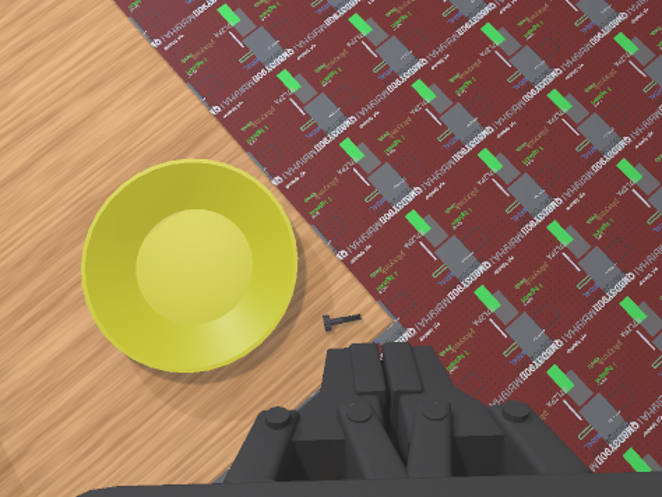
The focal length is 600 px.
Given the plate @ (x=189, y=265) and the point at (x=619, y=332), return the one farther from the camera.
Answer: the point at (x=619, y=332)
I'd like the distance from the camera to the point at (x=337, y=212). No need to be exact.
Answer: 4 feet
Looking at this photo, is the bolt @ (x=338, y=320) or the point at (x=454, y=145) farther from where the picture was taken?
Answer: the point at (x=454, y=145)
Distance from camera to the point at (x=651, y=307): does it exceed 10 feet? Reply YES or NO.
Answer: NO
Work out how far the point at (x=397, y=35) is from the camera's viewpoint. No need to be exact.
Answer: 4 feet
